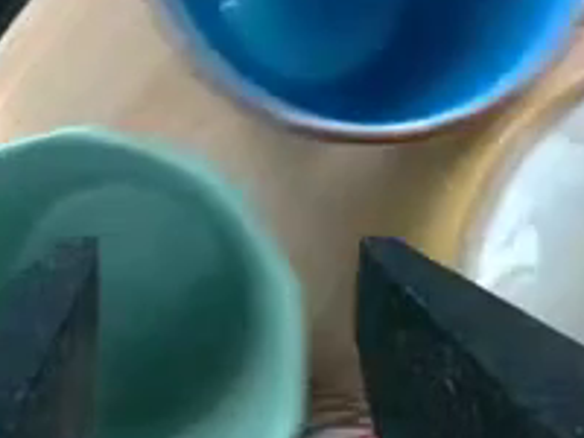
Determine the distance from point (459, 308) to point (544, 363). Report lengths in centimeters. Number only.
1.1
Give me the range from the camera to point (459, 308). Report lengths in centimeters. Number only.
9.0
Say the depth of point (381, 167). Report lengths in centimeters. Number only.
28.1
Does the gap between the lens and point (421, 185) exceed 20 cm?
Yes.
